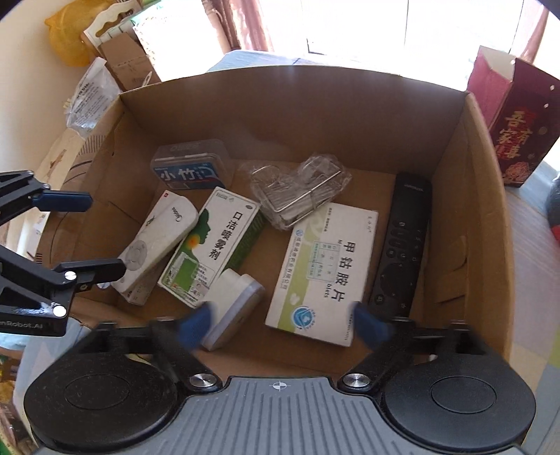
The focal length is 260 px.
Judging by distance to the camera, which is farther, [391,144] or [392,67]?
[392,67]

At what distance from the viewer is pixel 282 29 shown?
1087 millimetres

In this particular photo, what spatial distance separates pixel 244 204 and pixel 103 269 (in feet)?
0.461

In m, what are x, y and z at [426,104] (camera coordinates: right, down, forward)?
(0.116, -0.108, 0.162)

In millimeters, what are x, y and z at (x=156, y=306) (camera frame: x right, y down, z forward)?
(-130, 69, 250)

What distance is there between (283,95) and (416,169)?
0.150 meters

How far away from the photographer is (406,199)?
232 millimetres

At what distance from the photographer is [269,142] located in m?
0.258

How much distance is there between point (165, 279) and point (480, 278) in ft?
0.820

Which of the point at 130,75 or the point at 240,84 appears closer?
the point at 240,84

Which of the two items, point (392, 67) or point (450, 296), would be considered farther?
point (392, 67)

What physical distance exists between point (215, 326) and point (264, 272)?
0.273 ft

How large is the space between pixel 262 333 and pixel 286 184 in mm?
132

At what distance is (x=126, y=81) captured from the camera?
801 millimetres

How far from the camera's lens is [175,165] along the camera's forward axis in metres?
0.250

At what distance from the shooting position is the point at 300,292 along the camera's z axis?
210 millimetres

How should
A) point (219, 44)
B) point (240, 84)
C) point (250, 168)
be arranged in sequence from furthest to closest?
point (219, 44) > point (250, 168) > point (240, 84)

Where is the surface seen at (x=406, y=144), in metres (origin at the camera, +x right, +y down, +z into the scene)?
(0.117, -0.090, 0.209)

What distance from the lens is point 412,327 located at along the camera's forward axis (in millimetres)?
84

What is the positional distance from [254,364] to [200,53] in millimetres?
1207

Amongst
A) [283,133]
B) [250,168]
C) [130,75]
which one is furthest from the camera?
[130,75]

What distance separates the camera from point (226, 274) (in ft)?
0.621

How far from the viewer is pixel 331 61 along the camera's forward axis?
54.62 inches
